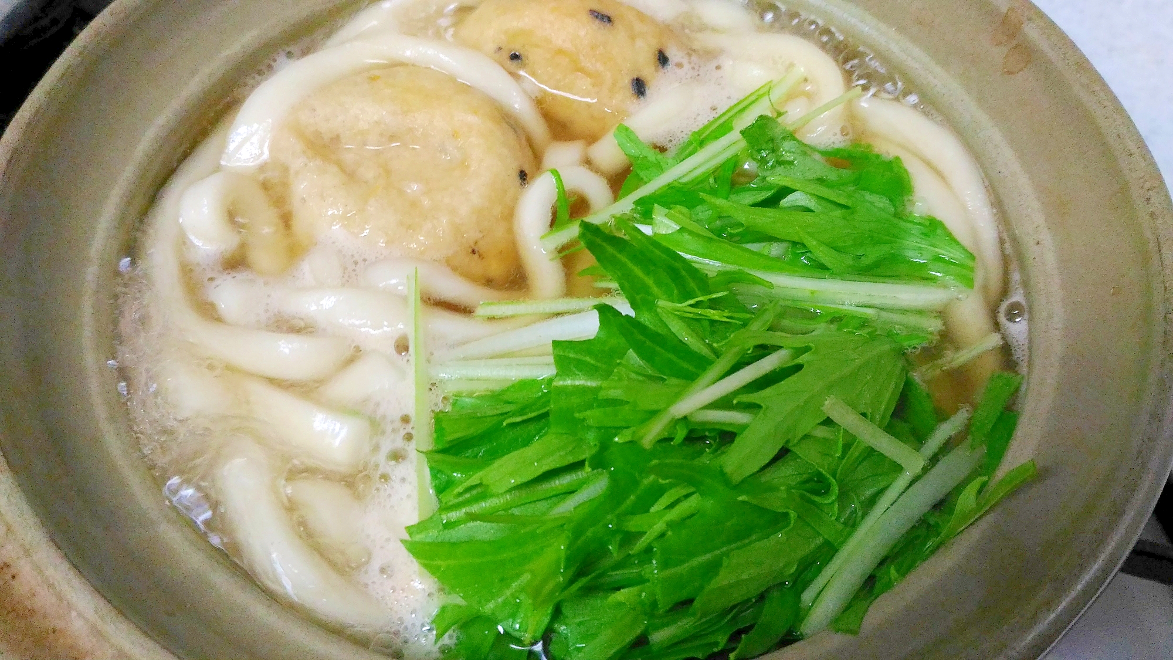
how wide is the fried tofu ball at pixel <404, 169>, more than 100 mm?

no

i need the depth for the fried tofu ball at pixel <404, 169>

18.5 cm

